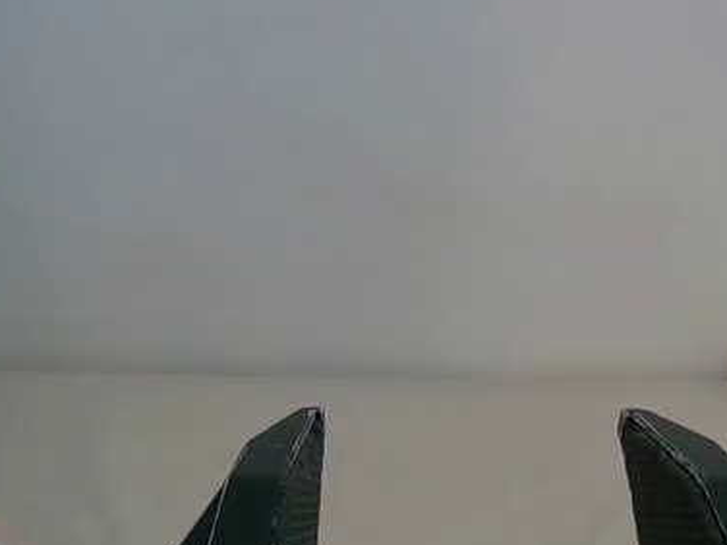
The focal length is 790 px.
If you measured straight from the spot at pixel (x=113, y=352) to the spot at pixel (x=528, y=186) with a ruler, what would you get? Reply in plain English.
I'd say 53.8 cm.
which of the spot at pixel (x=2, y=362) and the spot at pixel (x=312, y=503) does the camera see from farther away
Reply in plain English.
I think the spot at pixel (x=2, y=362).
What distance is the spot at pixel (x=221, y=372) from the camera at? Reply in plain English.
It's about 97.1 cm away.
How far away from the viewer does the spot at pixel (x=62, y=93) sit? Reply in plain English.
It's 87.6 cm away.
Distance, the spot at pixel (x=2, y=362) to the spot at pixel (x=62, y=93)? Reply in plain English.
It's about 34.2 cm.
